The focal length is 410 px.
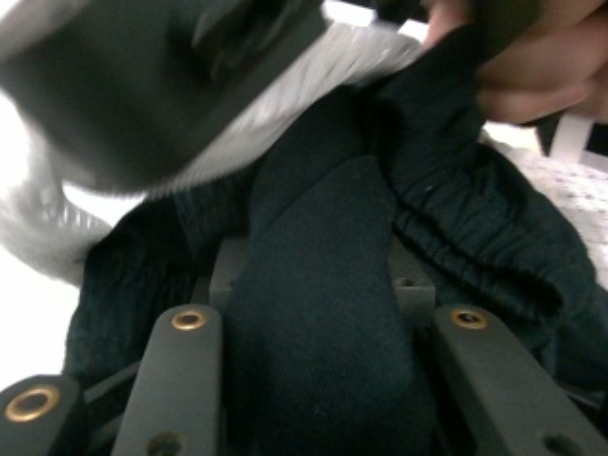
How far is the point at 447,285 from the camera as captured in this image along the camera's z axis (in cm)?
9.4

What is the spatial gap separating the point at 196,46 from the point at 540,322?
0.281 feet

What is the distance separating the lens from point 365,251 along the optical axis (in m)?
0.078

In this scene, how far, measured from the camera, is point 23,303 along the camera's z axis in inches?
6.32

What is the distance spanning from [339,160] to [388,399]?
0.048 metres

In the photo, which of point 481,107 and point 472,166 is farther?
point 481,107

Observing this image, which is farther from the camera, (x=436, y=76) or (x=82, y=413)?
(x=436, y=76)

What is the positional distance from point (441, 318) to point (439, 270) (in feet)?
0.062

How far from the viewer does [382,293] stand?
2.91 inches

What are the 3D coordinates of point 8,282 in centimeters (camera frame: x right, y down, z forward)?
(-12.7, 2.3, 16.5)

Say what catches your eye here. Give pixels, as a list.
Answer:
- gathered elastic band [472, 236]

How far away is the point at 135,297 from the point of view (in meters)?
0.095

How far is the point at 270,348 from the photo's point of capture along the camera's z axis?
7.0 centimetres

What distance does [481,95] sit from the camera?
4.87 inches

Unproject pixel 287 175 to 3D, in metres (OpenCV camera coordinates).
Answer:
(-0.004, -0.011, 0.086)

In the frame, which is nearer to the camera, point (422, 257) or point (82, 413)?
point (82, 413)

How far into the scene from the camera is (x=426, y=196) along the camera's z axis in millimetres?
95

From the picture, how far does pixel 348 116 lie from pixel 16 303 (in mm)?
156
